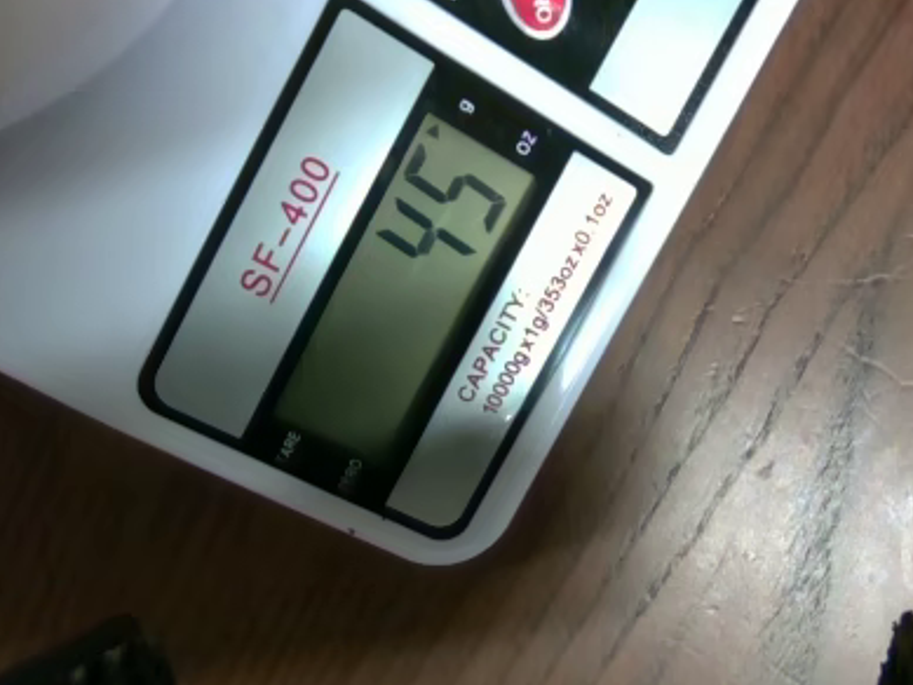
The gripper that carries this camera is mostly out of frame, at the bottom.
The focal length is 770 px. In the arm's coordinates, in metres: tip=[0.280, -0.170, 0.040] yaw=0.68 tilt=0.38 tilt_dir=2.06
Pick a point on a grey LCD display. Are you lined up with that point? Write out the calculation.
Grey LCD display: at (409, 275)
Spot straight below the gripper: (505, 555)
Offset right in the picture ≈ -0.016 m
Offset up in the picture ≈ 0.052 m
Picture right, in the arm's axes = (cos(yaw), sin(yaw)) = (cos(0.68), sin(0.68)) = (0.778, 0.629)
Picture up, in the arm's axes = (-sin(yaw), cos(yaw)) = (-0.629, 0.778)
Move = offset right × picture right + offset up × picture up = -0.016 × (0.778, 0.629) + 0.052 × (-0.629, 0.778) = (-0.045, 0.030) m
New position = tip + move = (0.280, -0.170) + (-0.045, 0.030) = (0.235, -0.140) m
Length of the move = √((-0.045)² + 0.030²) = 0.054 m
Lined up (within 0.02 m)? 0.054 ≥ 0.02, so no
